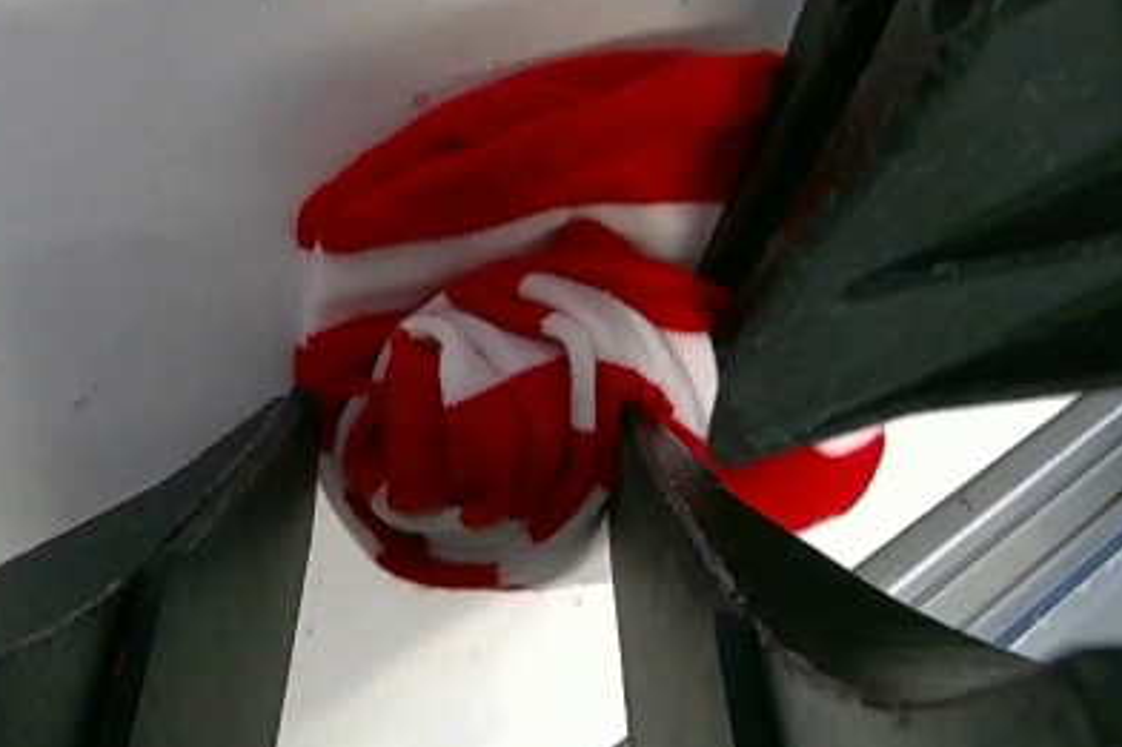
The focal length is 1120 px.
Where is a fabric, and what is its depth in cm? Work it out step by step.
Location: (505, 299)
Edges: (530, 584), (541, 63)
Size in pixels = √((541 − 530)² + (584 − 63)²) = 521 px
Real size ≈ 7.0 cm
Distance from the camera = focal length × real size ÷ size in pixels = 1120 × 7.0 ÷ 521 = 15.0 cm
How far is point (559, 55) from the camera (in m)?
0.154
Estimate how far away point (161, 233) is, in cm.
13.2
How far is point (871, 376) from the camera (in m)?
0.150
